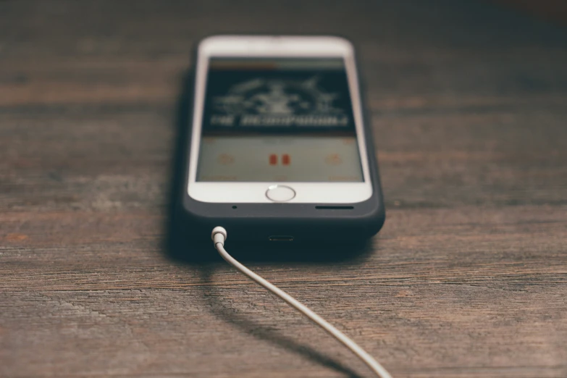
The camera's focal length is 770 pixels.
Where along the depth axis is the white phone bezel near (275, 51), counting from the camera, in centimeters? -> It's roughly 33 centimeters from the lens.
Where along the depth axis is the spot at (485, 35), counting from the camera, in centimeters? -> It's roughly 38 centimeters from the lens.
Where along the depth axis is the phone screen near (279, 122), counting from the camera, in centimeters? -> It's roughly 30 centimeters from the lens.
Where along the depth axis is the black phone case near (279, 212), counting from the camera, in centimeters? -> It's roughly 26 centimeters from the lens.
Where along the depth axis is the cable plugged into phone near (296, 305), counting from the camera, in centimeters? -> It's roughly 24 centimeters from the lens.
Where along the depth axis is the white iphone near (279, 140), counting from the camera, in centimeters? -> It's roughly 29 centimeters from the lens.
